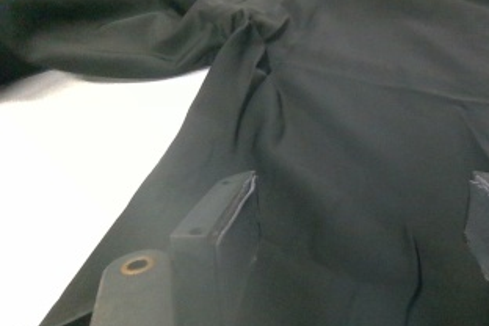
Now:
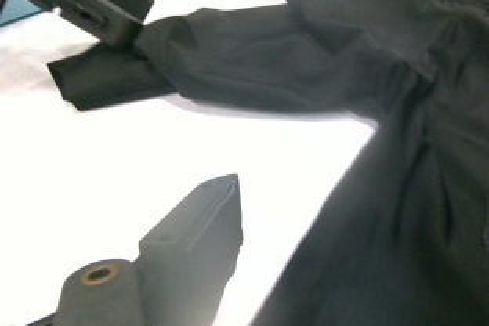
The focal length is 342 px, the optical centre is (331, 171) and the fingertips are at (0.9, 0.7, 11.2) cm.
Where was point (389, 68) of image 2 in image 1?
[230, 19]
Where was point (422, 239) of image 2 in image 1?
[255, 148]
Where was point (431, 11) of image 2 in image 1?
out of view
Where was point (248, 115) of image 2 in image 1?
[119, 85]
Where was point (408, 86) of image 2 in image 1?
[239, 30]
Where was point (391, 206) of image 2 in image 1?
[229, 128]
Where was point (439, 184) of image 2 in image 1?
[276, 105]
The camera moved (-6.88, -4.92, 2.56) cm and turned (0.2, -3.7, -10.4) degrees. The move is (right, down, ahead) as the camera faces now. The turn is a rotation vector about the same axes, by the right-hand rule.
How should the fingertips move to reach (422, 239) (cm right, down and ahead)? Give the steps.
Same point in image 1: (255, 148)
Lens distortion: small
Corrected for the turn = (255, 148) rotated by (-0.2, 3.7, 10.4) degrees = (283, 138)
Parallax in x = 283 - 422 = -139 px
Pixels from centre = 283 - 331 = -48 px
Depth = (focal length · move right - pixels from centre · move ahead) / parallax = (342 · (-6.88) - (-48) · 2.56) / (-139) = (-2352.96 - (-122.88)) / (-139) = -2230.08 / (-139) = 16.0 cm
Right of the camera = (x - centre x) · depth / focal length = (422 - 331) · 16.0 / 342 = 4.3 cm
Down from the camera = (y - centre y) · depth / focal length = (239 - 171) · 16.0 / 342 = 3.2 cm
From the fingertips = (right, down, depth) - fingertips = (4.3, 3.2, 16.0) - (0.9, 0.7, 11.2) = (3.4, 2.5, 4.8) cm
If I closed now, would that point be between the fingertips? no
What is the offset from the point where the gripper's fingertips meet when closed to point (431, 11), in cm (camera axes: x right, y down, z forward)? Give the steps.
Same point in image 1: out of view, so can't triangulate
Estimated depth ≈ 27.9 cm
Right of the camera ≈ 8.2 cm
Down from the camera ≈ -13.2 cm
From the fingertips = (right, down, depth) - fingertips = (8.2, -13.2, 27.9) - (0.9, 0.7, 11.2) = (7.3, -13.9, 16.7) cm
If I closed now, would that point be between the fingertips? no
